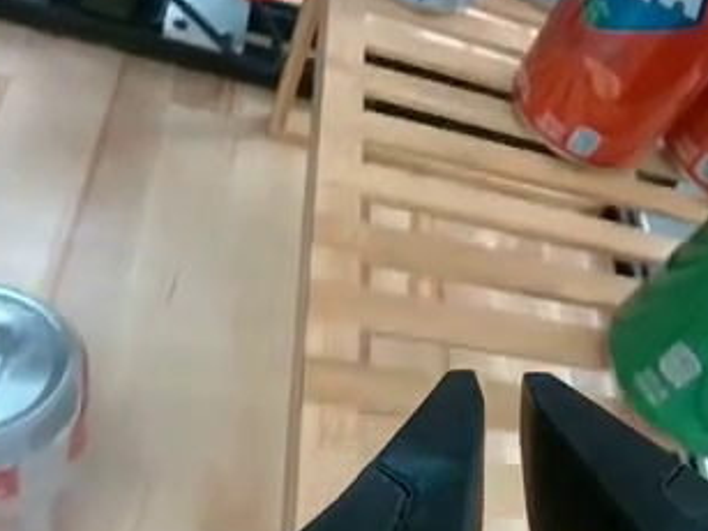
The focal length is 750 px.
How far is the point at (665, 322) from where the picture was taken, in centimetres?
Approximately 21.4 centimetres

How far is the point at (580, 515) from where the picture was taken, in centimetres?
Approximately 7.4 centimetres

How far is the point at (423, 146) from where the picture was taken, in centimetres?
Approximately 28.2 centimetres

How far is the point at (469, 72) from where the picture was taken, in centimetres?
Approximately 31.4 centimetres

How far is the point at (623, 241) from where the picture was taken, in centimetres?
Approximately 28.7 centimetres

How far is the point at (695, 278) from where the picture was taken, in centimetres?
Approximately 20.4 centimetres

